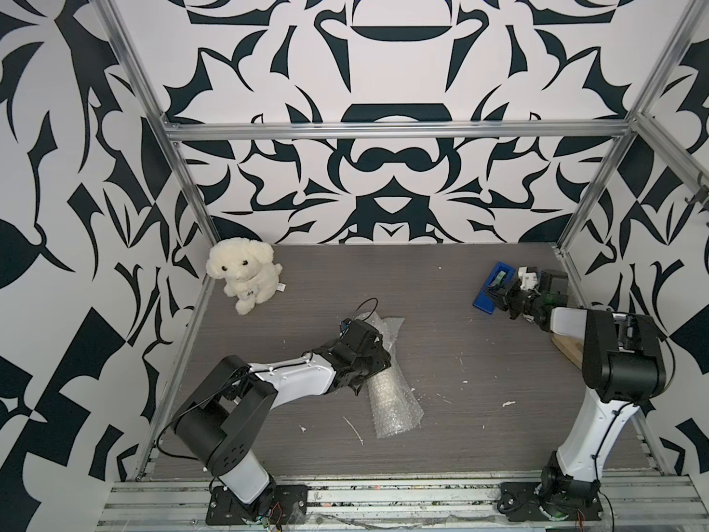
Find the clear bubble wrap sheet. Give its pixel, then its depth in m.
(396, 410), 0.829 m
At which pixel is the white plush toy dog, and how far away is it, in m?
(247, 269), 0.946 m
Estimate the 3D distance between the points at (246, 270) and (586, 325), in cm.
77.1
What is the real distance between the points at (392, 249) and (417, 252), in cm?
8.6
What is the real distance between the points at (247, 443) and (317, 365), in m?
0.179
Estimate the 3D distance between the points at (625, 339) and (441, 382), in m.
0.439
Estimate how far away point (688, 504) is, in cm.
77.0
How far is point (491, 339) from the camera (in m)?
1.010
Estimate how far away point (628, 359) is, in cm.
54.8
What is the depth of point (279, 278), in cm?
111.2
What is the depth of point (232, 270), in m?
0.934
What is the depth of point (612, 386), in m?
0.540
